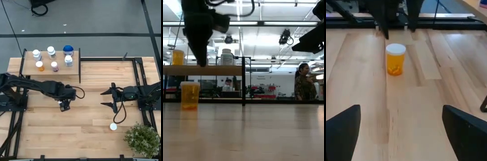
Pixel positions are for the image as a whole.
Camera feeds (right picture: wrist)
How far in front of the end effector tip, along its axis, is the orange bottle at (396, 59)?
Still 26.1 cm.
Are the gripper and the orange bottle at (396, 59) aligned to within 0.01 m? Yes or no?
No
